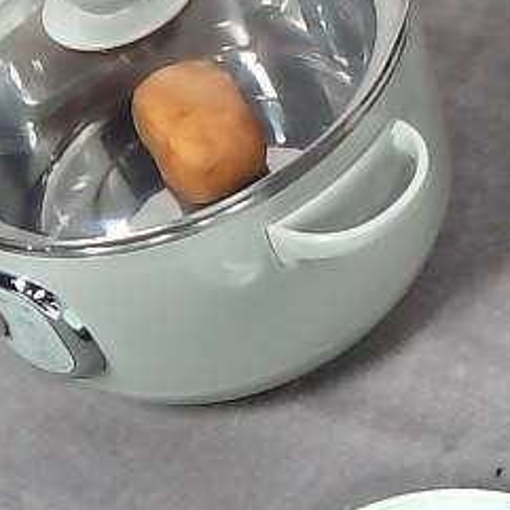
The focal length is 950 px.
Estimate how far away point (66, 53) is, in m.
0.487
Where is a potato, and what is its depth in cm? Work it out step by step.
Location: (197, 128)
Opposite edges: (152, 155), (246, 102)
Apparent size = √((246 - 152)² + (155 - 102)²) = 108 px
True size ≈ 5.2 cm
Distance from the camera = focal length × true size / apparent size = 950 × 5.2 / 108 = 45.7 cm
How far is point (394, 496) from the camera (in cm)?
41.9
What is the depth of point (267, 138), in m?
0.512
